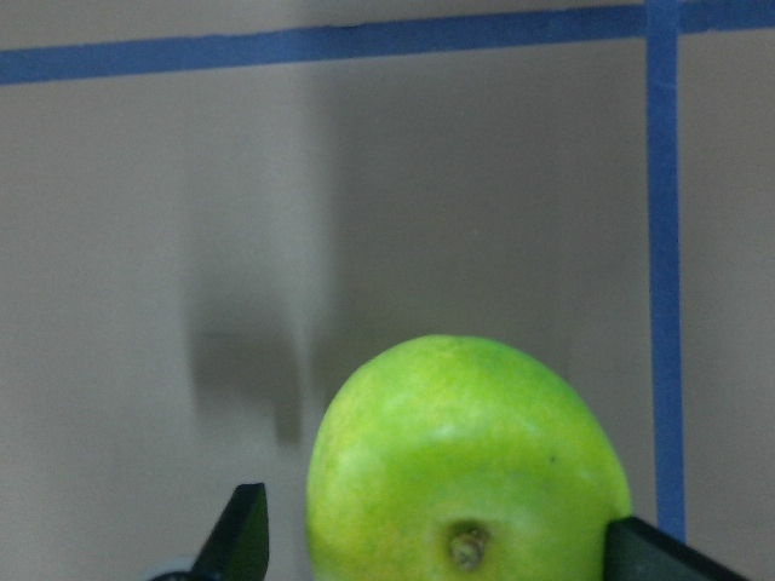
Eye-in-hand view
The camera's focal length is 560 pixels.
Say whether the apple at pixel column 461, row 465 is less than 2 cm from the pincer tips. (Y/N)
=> N
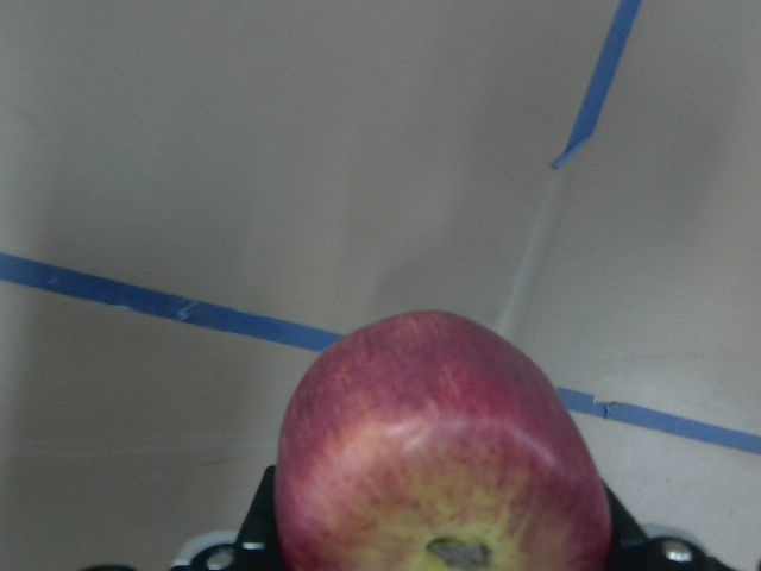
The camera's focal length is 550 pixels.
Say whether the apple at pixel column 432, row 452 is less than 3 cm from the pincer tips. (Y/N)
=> N
